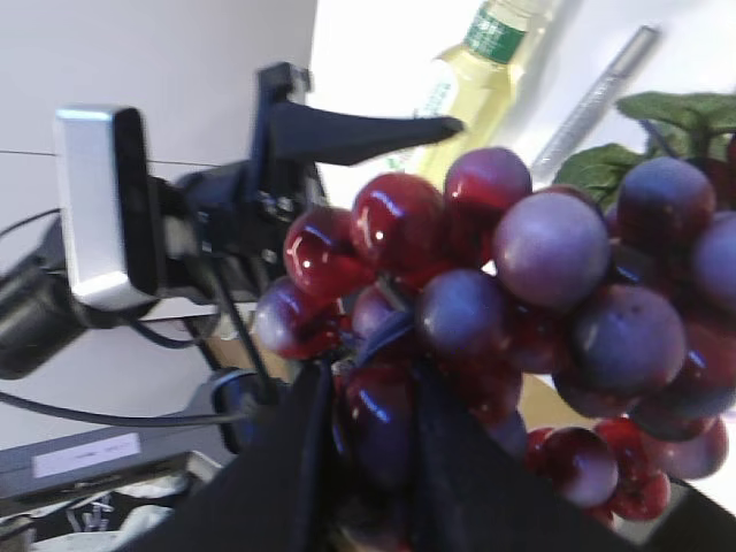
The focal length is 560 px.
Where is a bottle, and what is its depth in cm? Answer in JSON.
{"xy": [472, 81], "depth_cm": 43.7}
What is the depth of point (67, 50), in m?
0.86
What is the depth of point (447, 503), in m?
0.07
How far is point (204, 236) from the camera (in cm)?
26.3
